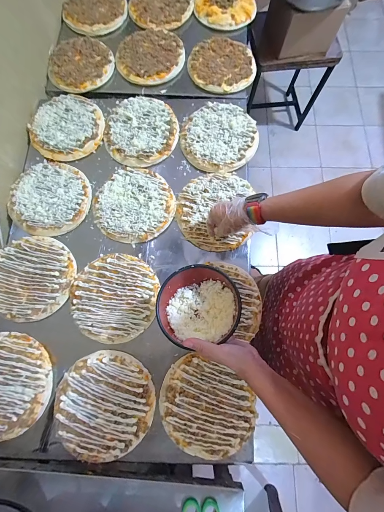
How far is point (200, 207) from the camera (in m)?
0.600
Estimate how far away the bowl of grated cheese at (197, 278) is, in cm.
44.3
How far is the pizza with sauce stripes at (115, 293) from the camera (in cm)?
55.5
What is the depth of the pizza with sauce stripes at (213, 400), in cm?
50.2
